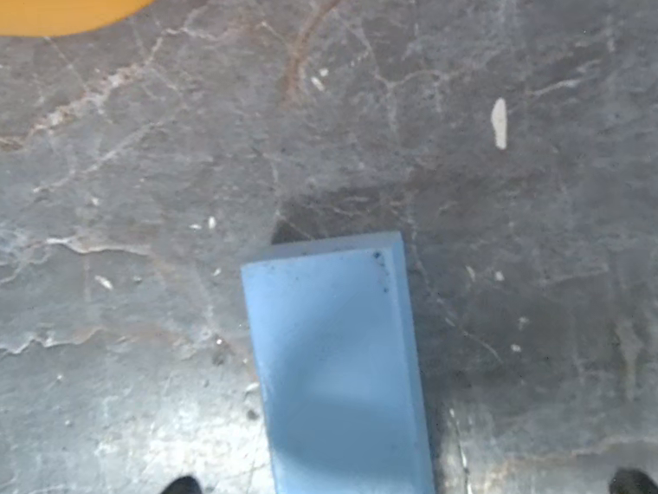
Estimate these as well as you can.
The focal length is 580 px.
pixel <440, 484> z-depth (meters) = 0.126
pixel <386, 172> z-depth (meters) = 0.115
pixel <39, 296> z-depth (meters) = 0.141
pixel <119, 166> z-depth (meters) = 0.130
